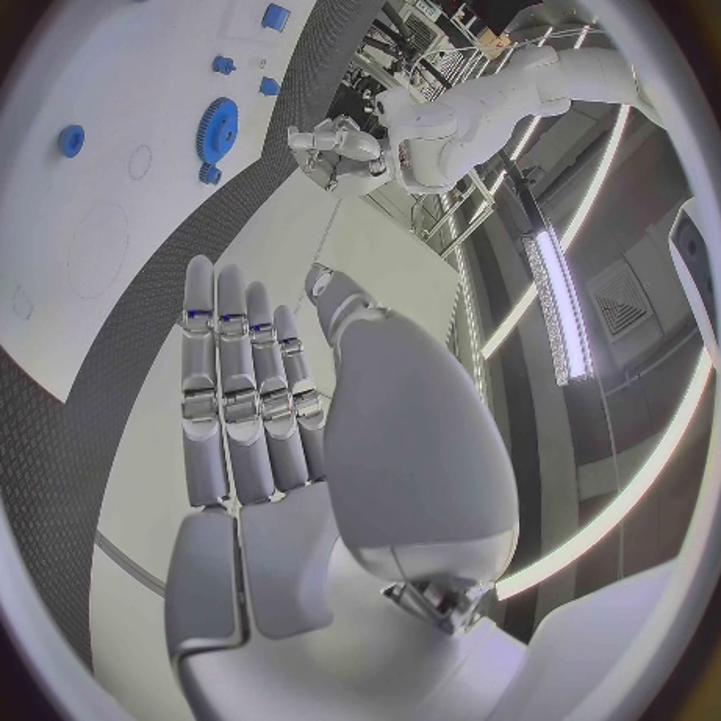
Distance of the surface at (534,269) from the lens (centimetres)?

49.3 cm.

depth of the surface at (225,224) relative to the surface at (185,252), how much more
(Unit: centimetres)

9.2 cm.

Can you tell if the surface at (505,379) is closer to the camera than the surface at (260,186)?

No.

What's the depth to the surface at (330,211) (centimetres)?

124.8 cm.

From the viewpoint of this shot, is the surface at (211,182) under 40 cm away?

Yes.

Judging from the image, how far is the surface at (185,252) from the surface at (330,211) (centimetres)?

121.8 cm.

